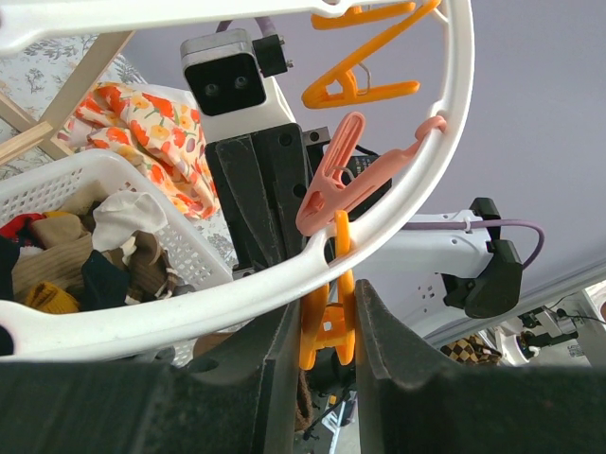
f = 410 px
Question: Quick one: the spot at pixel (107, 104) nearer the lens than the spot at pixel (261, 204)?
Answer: Nope

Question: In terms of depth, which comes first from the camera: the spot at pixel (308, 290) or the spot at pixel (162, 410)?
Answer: spot at pixel (162, 410)

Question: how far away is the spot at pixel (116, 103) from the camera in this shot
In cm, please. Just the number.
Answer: 65.6

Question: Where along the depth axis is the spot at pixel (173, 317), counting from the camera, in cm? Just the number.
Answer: 9.6

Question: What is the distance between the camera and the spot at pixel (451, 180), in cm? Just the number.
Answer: 80.0

